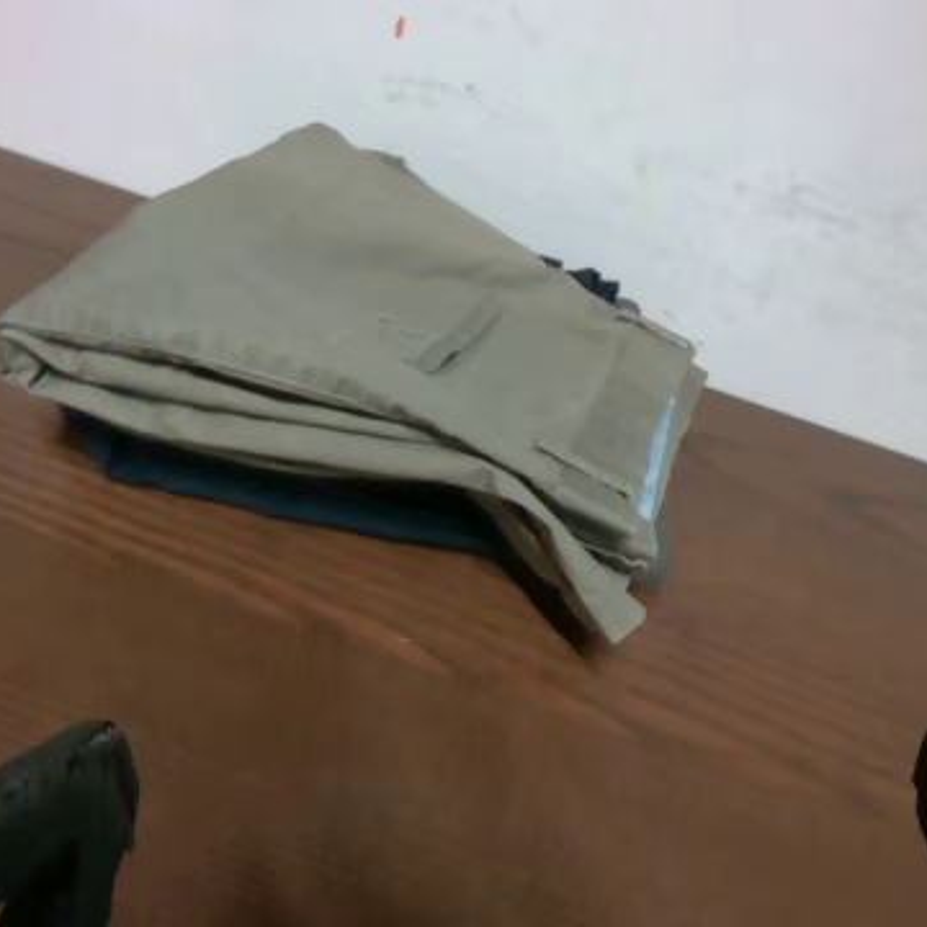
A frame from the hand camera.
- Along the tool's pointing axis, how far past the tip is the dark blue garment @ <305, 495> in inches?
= 10.0
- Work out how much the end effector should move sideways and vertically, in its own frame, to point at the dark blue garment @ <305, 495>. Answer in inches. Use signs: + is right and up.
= (-3.9, -4.0)
